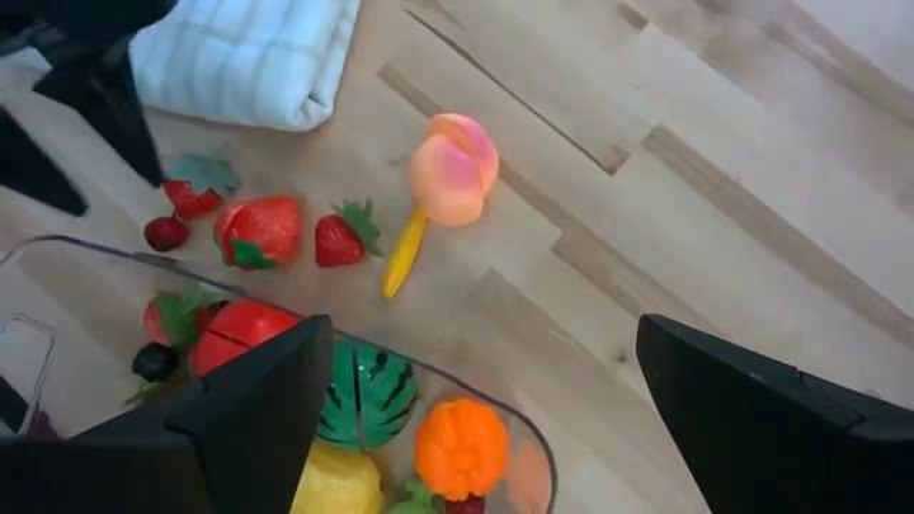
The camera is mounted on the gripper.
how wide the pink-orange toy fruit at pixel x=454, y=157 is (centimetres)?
4.5 centimetres.

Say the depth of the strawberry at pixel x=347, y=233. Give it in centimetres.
27.0 centimetres.

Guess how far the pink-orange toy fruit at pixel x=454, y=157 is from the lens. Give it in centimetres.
24.8 centimetres.

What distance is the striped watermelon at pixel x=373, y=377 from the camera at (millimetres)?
229 millimetres.

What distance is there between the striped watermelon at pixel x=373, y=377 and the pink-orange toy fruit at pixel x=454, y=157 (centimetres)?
12.1 centimetres.

